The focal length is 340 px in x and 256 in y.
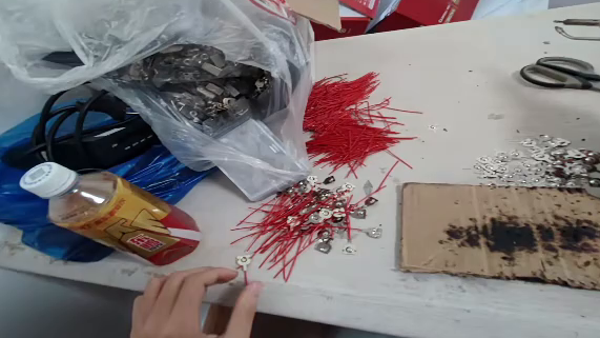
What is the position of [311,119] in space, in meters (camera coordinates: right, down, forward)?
(0.015, -0.092, 0.452)

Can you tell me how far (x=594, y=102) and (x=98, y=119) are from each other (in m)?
0.568

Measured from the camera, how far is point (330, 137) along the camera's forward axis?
427 millimetres

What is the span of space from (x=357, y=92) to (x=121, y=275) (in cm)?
42.9

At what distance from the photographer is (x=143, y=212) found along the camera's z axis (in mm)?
293

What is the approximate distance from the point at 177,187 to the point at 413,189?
270mm

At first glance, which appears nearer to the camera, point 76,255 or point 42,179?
point 42,179

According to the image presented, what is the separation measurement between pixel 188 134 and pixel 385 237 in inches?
9.57

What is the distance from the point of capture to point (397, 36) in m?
0.577

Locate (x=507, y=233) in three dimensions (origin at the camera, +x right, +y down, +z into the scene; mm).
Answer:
(177, 71, 302)

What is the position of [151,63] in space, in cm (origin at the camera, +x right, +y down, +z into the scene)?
(-17.9, -16.8, 38.3)

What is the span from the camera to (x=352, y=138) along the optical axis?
16.42 inches

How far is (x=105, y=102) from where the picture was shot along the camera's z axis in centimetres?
37.1

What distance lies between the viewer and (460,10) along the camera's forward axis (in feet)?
3.044

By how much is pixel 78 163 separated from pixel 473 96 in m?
0.476

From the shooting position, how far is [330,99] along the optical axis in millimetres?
477

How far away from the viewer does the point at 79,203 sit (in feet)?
0.827

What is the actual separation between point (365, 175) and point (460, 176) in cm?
9.5

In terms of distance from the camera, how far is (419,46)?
53.8 cm
